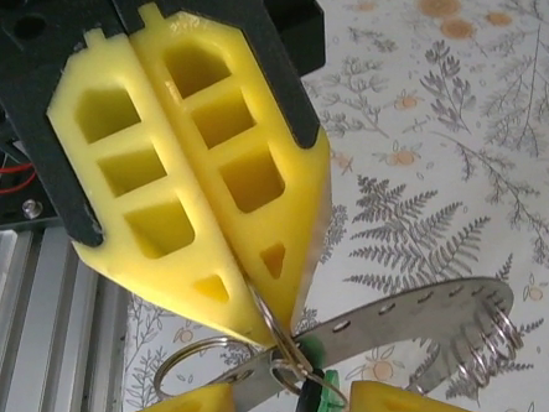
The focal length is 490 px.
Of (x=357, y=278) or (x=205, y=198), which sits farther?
(x=357, y=278)

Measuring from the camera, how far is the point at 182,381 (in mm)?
267

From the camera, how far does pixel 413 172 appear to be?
0.34 meters

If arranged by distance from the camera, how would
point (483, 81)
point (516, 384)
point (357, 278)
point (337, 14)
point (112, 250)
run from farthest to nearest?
point (337, 14) > point (483, 81) > point (357, 278) > point (516, 384) > point (112, 250)

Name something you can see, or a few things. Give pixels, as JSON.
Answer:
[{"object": "keyring", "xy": [280, 340]}, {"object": "larger loose ring", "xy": [190, 365]}, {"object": "coil", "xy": [419, 316]}]

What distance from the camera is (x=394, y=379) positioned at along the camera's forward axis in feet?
0.83

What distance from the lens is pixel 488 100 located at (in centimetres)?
36.7

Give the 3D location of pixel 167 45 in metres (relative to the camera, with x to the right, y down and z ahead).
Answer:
(-0.020, -0.030, 0.090)

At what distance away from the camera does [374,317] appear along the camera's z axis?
10.8cm

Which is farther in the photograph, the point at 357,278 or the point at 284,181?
the point at 357,278

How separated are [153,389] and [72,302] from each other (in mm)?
87

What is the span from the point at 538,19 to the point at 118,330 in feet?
1.40

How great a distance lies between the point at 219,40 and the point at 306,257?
44mm

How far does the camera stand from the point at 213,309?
0.284 ft

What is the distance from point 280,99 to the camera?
91 mm

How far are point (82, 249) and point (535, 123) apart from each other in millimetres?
351

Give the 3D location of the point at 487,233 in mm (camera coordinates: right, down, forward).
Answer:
(134, 17, 299)

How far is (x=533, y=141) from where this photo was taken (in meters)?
0.34
